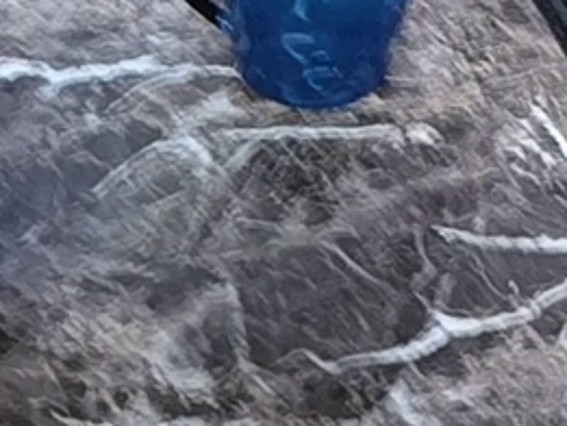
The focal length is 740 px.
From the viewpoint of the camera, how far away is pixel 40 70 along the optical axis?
37.9 centimetres

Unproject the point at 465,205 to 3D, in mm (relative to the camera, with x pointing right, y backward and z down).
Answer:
(85, -341, -4)

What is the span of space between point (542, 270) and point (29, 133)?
253mm

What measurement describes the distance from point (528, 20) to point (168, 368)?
11.49 inches

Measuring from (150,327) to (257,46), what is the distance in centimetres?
13.9

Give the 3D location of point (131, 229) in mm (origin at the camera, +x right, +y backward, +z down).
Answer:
(-67, -325, 7)

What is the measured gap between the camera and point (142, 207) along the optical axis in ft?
1.09

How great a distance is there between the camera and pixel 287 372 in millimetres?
290

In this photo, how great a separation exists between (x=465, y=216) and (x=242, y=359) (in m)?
0.12

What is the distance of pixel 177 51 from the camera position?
1.277 feet

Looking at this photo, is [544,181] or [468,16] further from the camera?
[468,16]

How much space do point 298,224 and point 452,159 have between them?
86 mm

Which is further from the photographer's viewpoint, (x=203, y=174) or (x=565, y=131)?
(x=565, y=131)

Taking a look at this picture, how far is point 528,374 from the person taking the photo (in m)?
0.29

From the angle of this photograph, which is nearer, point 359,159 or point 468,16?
point 359,159

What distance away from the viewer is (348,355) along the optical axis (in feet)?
0.97

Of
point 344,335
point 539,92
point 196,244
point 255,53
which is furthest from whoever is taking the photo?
point 539,92

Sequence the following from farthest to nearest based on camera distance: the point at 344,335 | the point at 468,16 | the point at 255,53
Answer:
the point at 468,16, the point at 255,53, the point at 344,335

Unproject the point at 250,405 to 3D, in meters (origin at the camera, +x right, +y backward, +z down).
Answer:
(-0.013, -0.282, 0.075)

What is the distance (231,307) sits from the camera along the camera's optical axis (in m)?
0.31

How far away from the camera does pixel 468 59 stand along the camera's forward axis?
1.298 ft

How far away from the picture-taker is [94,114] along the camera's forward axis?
36.2 cm

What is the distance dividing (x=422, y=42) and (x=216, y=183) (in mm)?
148
